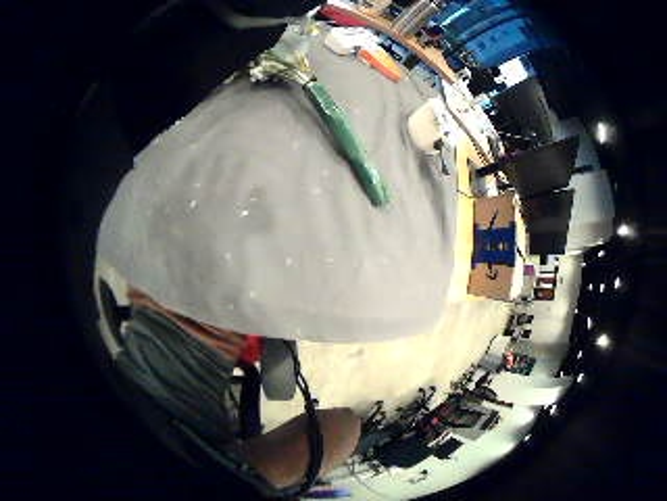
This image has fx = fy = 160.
Give the 3D distance separating point column 299, row 234 and point column 401, row 335.
It's about 291 millimetres.
Distance, point column 409, row 199 to point column 211, row 180?
About 329 millimetres.
From where this photo was taken, how far away is point column 409, row 199?
Looks like 302 millimetres.
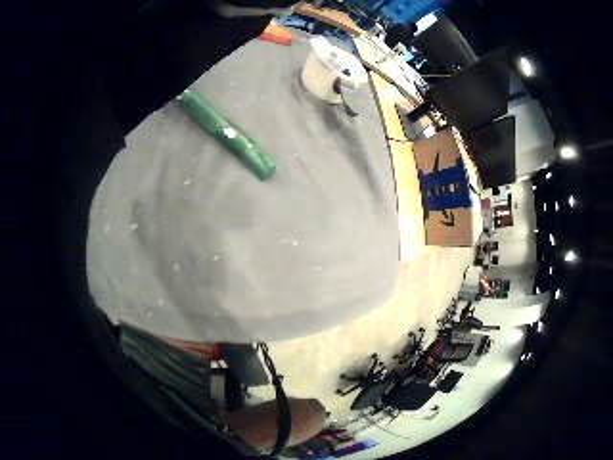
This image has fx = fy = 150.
Give the 3D distance separating point column 234, row 146 and point column 240, row 250.
It's about 130 millimetres.
Distance, point column 269, row 328 to point column 265, row 284?
About 72 millimetres.
From where this photo was taken, how far away is point column 240, row 250?
Looks like 172 millimetres.
